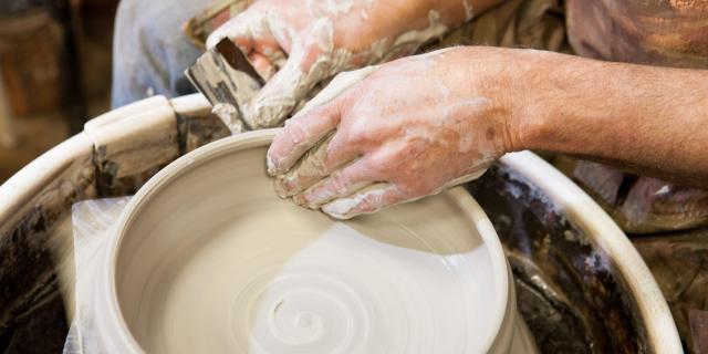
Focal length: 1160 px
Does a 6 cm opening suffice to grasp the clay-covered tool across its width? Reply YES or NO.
YES
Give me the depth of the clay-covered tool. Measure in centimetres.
78.4 cm
